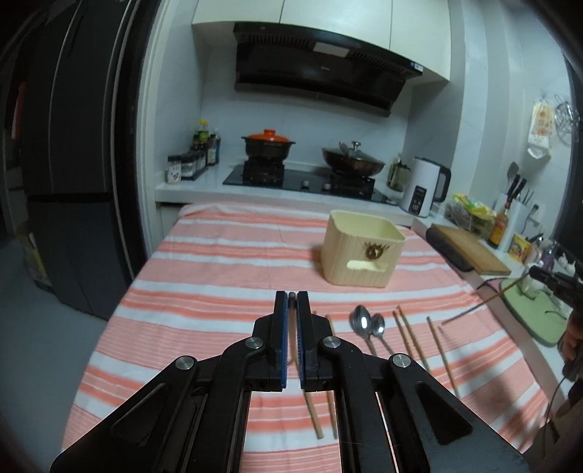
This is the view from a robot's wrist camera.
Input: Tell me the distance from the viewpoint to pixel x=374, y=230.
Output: Roughly 55.2 cm
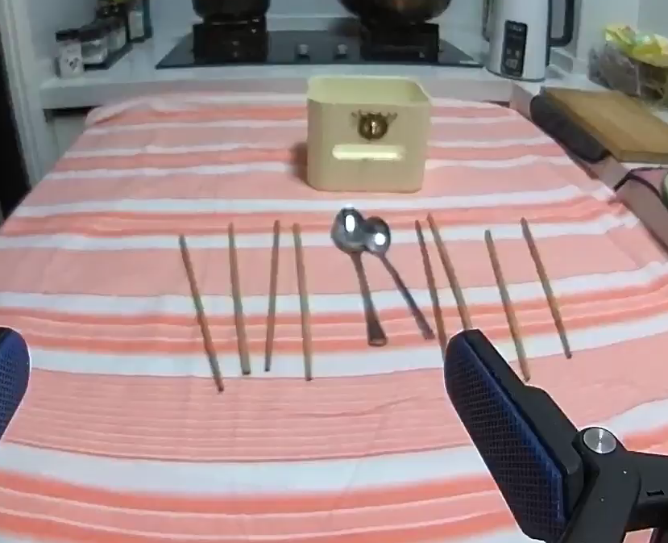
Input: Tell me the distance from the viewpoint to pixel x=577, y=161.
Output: Roughly 75.6 cm
